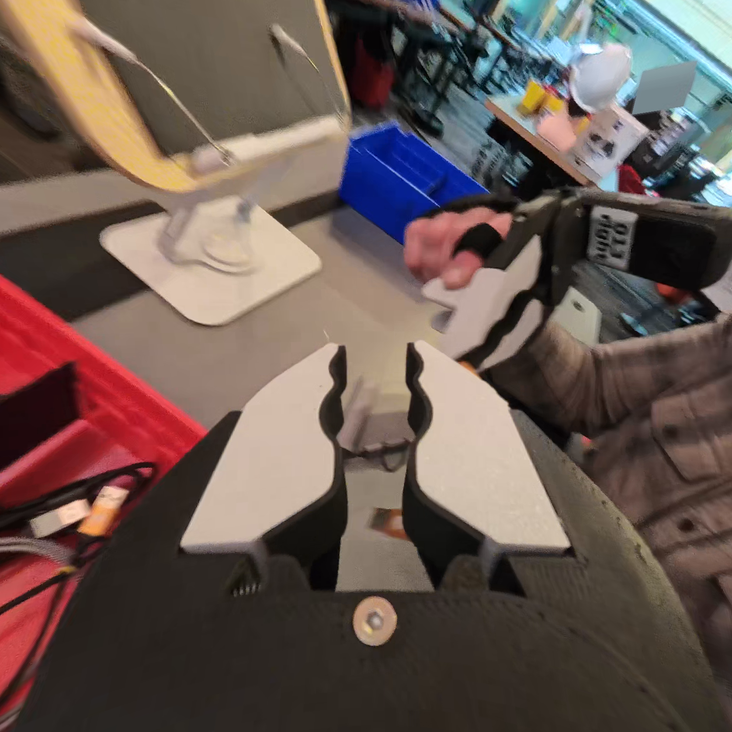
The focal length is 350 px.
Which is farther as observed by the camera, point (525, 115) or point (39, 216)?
point (525, 115)

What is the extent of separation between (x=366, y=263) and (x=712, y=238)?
45.7 centimetres

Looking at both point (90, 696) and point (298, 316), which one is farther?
point (298, 316)

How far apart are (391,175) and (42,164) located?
1.53 metres

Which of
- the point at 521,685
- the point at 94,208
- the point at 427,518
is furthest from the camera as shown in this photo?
the point at 94,208

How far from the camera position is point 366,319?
51.3cm

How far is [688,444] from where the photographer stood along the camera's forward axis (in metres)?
0.34

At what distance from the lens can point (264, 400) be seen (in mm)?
96

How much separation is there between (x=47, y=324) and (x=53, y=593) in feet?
0.57

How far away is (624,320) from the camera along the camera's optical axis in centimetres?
290.5

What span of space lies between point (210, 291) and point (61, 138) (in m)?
1.69

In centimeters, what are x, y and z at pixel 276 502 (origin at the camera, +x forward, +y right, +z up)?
(6.9, -1.7, -2.7)

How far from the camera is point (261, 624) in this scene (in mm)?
48

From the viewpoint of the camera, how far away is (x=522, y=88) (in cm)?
493.2

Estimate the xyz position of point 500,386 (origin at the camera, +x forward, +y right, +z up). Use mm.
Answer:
(515, 200, -32)

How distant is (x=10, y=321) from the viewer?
0.25m

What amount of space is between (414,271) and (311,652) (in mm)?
269

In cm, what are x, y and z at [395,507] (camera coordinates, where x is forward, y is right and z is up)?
(36.3, 3.1, -14.9)

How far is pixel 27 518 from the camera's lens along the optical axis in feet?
0.76

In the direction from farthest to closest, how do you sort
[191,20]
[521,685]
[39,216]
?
[39,216] → [191,20] → [521,685]

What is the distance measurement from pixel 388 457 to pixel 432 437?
1.060 ft

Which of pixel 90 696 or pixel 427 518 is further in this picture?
pixel 427 518

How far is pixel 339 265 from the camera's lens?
1.825 ft
